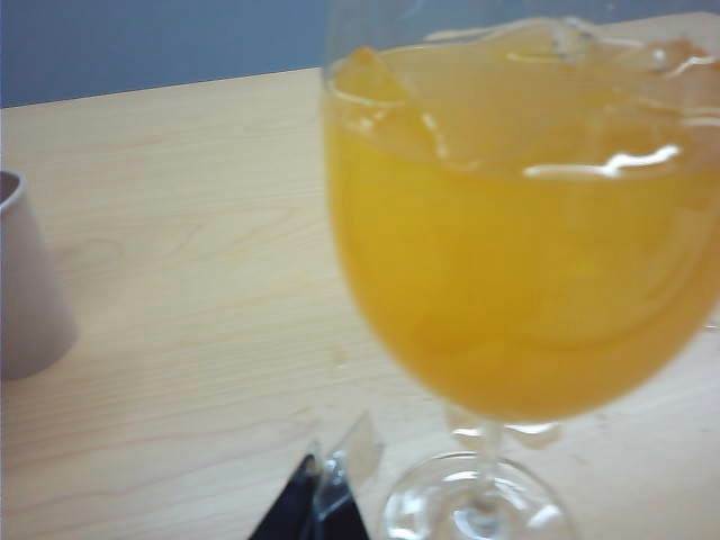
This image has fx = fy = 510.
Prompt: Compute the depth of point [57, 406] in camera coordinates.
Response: around 10.1 in

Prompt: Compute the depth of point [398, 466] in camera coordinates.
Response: around 8.6 in

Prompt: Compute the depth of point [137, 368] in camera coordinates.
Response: around 10.8 in

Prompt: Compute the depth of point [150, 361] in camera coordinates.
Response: around 10.9 in

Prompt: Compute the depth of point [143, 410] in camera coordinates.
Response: around 9.9 in

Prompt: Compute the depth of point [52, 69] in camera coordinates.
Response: around 24.8 in

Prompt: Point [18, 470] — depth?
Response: around 9.0 in

